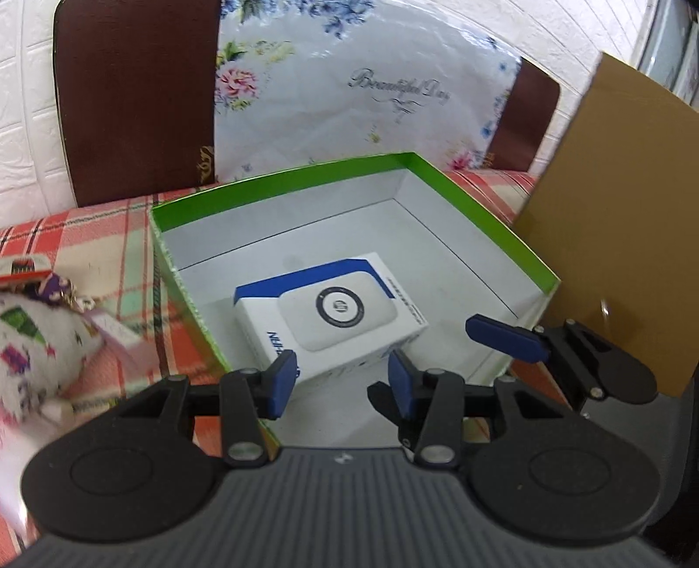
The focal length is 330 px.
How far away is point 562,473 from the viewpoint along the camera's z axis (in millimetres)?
46

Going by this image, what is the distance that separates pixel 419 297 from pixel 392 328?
0.267 ft

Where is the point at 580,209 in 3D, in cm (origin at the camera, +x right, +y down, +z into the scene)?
(22.1, -6.7, 23.5)

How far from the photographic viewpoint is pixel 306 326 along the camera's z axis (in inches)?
7.79

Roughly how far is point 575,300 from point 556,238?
2.50 inches

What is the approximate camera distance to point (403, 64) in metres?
0.339

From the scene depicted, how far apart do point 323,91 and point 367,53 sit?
0.231 ft

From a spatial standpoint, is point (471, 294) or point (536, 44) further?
point (536, 44)

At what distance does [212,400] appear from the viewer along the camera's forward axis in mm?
87

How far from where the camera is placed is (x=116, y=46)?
186mm

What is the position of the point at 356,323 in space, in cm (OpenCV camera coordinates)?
(1.1, 2.6, 20.9)

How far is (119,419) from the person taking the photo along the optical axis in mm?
61

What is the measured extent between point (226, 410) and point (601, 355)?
18.7 centimetres

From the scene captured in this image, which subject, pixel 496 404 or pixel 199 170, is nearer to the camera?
pixel 496 404

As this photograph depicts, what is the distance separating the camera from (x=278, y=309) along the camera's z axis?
0.200m

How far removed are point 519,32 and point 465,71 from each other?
0.582ft

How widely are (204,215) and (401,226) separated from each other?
0.205 m

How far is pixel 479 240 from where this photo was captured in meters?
0.312

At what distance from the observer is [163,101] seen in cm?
25.3

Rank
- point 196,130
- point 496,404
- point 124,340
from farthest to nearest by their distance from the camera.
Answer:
point 196,130, point 124,340, point 496,404

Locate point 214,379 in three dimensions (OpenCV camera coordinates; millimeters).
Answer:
(-81, 62, 193)

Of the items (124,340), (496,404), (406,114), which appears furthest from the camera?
(406,114)

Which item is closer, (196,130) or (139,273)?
(139,273)
